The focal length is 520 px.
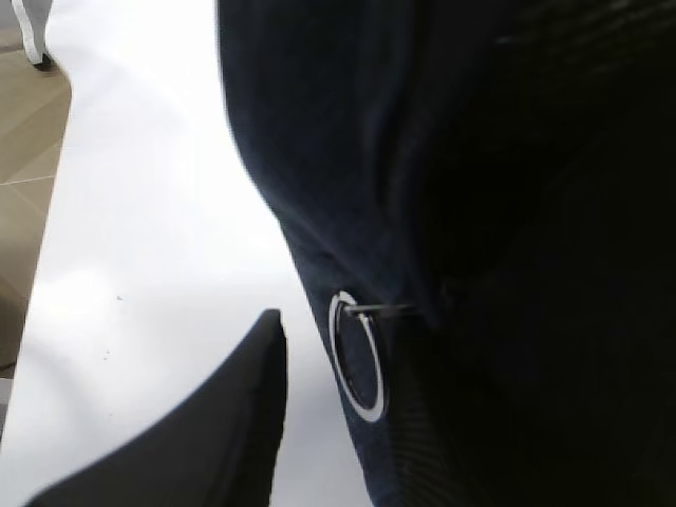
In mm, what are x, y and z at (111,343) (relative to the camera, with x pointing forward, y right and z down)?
(204, -89, 43)

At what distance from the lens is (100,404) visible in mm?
192

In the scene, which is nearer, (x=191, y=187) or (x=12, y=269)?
(x=191, y=187)

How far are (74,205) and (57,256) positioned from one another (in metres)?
0.03

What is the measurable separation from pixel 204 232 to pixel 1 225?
47.11 inches

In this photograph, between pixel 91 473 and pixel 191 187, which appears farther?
pixel 191 187

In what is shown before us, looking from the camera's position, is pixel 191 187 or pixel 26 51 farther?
pixel 26 51

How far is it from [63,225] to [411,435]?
0.20m

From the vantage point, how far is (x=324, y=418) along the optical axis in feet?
0.60

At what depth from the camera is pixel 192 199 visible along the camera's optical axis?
240mm

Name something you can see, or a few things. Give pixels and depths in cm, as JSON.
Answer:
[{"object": "floor", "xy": [26, 211], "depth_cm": 120.8}]

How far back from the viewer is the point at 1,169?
1288mm

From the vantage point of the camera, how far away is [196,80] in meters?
0.29

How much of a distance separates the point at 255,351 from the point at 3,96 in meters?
1.68

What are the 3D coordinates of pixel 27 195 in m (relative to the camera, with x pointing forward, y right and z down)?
(1.234, -0.737, -0.092)

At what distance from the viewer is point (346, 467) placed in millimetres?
174

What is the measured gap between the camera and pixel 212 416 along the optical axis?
7.5 centimetres

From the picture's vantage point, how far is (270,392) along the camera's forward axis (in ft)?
0.30
